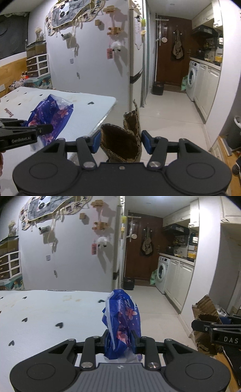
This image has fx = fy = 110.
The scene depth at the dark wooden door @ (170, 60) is 254 cm.
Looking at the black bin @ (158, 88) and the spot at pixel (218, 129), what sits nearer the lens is the spot at pixel (218, 129).
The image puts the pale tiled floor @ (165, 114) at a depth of 170 cm.
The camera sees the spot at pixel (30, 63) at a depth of 103 cm.
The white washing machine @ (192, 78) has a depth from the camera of 200 cm.
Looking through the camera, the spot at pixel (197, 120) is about 151 cm away.
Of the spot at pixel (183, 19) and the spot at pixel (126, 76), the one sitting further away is the spot at pixel (183, 19).
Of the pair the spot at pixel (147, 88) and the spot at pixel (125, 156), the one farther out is the spot at pixel (147, 88).
